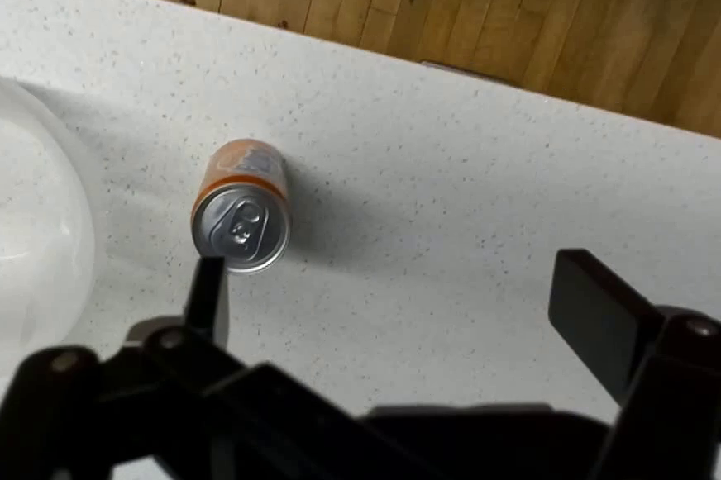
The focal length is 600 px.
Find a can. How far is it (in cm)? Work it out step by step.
Position in the image: (240, 214)
Edges: (193, 206), (288, 206)
Size in the image = 288 - 193 = 95 px
True size ≈ 5.0 cm
Depth = focal length × true size / size in the image = 600 × 5.0 / 95 = 31.6 cm
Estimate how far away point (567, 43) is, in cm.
123.8
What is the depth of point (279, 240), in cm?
32.8
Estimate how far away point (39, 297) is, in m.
0.424
